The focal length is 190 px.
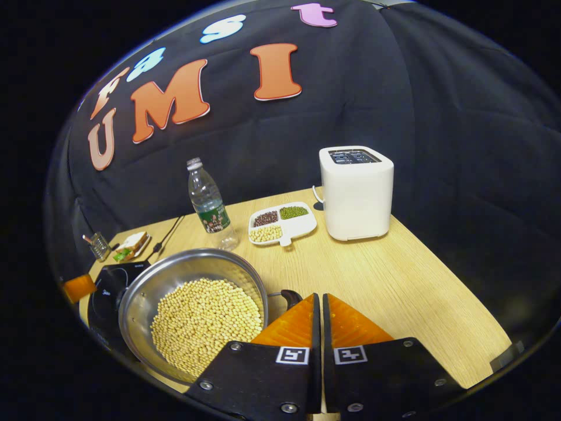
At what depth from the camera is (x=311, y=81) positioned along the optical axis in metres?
0.540

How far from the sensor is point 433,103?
0.418 metres

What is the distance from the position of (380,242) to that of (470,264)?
0.587 meters

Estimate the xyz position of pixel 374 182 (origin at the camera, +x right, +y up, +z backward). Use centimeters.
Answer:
(15.0, 5.3, -27.0)

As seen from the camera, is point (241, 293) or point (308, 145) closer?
point (241, 293)

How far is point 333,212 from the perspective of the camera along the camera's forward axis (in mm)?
328

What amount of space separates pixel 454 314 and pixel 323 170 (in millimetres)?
349

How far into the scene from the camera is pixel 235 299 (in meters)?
0.259

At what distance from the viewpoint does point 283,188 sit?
0.745m

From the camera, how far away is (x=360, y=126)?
2.024 feet

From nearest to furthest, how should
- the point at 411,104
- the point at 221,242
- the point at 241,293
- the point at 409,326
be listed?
the point at 409,326 < the point at 241,293 < the point at 221,242 < the point at 411,104

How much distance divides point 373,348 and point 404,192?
858mm

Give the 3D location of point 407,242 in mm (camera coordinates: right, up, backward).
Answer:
(248, -72, -303)

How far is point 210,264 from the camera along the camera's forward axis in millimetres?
303

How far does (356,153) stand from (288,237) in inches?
9.95

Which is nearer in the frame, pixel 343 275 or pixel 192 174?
pixel 343 275

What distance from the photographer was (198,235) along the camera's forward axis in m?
0.528

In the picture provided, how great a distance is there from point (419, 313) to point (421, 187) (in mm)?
680

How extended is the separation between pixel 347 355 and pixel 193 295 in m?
0.305

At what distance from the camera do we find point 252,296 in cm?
25.4

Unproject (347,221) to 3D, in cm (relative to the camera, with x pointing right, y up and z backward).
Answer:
(12.0, -2.3, -32.2)

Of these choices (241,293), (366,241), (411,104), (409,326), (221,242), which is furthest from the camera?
(411,104)

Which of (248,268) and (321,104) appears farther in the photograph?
(321,104)
